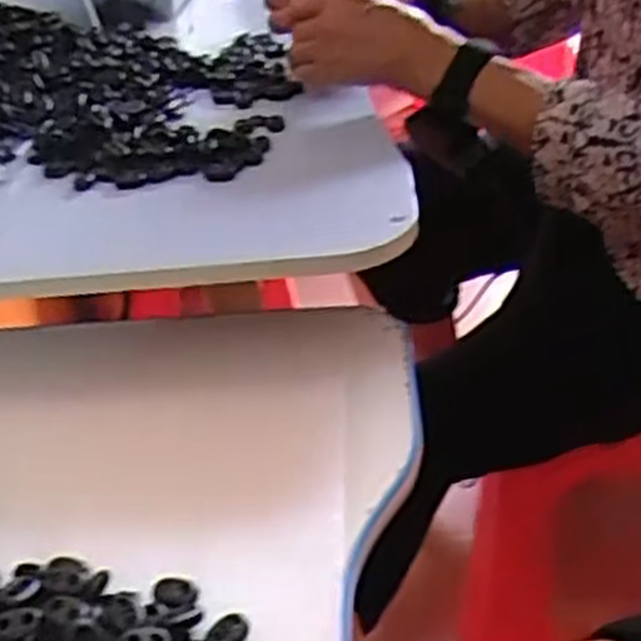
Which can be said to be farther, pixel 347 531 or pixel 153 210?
pixel 153 210

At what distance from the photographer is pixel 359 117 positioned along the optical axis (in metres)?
0.759

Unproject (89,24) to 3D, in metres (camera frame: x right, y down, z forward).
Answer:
(-0.225, -0.288, 0.928)

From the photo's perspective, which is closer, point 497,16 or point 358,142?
point 358,142

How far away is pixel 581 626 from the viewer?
48.73 inches

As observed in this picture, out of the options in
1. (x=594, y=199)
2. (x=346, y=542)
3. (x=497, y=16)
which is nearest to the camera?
(x=346, y=542)

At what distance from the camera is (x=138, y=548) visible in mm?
478

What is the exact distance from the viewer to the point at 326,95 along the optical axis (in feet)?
2.552

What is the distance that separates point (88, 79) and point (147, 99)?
83 mm

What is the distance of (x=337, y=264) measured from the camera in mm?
561

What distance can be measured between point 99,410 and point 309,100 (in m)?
0.339

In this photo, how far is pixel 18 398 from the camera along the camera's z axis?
0.569 m

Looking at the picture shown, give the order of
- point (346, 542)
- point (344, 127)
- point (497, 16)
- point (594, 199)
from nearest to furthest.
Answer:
point (346, 542)
point (594, 199)
point (344, 127)
point (497, 16)

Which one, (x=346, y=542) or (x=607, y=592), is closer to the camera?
(x=346, y=542)

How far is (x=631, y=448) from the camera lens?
810 mm

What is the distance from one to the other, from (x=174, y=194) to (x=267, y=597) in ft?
1.038

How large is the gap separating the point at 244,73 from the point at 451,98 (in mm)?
200

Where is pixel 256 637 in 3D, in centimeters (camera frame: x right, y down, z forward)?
(-2.8, 13.6, 42.1)

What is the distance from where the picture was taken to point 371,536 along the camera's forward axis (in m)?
0.482

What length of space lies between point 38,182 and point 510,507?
1.563 feet

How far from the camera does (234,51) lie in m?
0.893

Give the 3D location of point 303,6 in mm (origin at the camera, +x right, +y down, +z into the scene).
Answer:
(-13, -246, 754)

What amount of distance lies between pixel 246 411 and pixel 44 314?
186 millimetres
